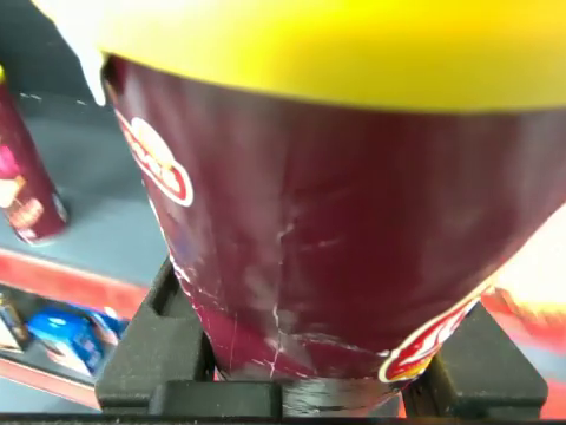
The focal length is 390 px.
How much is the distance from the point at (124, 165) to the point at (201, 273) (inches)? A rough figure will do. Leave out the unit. 23
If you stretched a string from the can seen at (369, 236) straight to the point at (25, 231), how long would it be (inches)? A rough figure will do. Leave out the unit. 21
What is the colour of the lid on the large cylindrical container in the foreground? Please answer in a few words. Yellow
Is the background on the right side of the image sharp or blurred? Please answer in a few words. Blurred
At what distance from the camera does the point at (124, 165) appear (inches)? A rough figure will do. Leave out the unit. 23
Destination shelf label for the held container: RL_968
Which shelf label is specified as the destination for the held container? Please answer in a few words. RL_968
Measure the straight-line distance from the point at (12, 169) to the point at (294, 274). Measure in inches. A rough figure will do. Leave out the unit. 18
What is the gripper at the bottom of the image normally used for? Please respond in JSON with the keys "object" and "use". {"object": "gripper", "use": "grasping and holding objects"}
